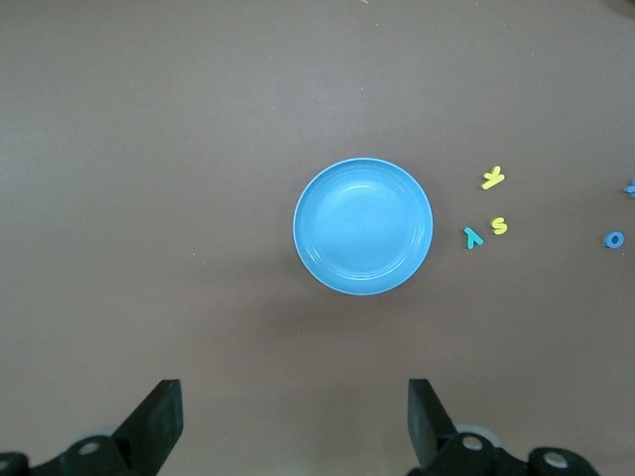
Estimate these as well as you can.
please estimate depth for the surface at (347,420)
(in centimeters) 63.0 centimeters
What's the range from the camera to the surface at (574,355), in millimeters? 602 millimeters
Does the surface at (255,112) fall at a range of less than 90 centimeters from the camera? yes
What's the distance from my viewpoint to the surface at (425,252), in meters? 0.547 meters
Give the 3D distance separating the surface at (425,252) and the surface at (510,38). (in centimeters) 31.2 centimeters
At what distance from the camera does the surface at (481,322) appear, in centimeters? 59.4 centimeters
